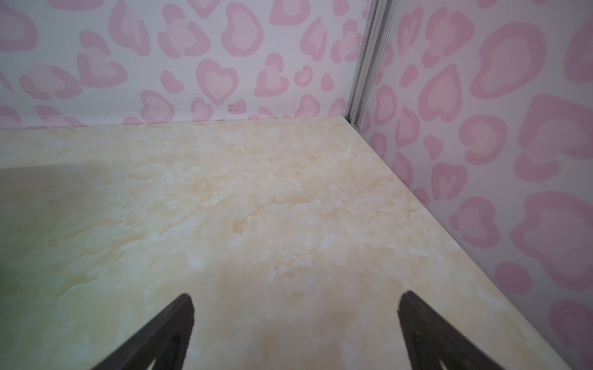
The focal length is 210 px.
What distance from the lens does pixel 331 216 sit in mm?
244

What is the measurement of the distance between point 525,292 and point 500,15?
293 mm

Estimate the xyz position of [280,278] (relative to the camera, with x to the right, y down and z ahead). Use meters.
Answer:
(-0.015, 0.080, 0.190)

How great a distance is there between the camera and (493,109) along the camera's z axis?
0.252 meters

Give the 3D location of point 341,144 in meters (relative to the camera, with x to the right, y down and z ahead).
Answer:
(0.078, -0.065, 0.366)

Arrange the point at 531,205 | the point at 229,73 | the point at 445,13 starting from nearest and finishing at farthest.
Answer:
1. the point at 531,205
2. the point at 445,13
3. the point at 229,73

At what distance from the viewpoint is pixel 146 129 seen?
1.154ft

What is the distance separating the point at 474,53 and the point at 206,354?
0.412m

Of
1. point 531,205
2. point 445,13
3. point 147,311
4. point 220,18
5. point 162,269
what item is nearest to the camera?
point 147,311

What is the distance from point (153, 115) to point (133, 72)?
71mm

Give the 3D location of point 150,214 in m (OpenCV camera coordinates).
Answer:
(-0.163, 0.030, 0.230)

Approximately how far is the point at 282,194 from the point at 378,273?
13.5cm

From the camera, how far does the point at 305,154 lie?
1.093 feet

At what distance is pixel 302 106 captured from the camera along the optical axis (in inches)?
18.09

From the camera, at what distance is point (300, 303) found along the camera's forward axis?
0.580 feet

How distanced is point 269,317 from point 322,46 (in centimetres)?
42.5

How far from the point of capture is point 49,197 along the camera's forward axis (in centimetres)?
23.4

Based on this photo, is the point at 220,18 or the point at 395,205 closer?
the point at 395,205

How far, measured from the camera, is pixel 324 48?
404mm

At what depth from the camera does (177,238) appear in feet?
0.697

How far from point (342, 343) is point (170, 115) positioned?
440mm

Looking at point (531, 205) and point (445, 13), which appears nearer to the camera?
point (531, 205)

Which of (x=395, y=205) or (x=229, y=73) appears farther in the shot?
(x=229, y=73)
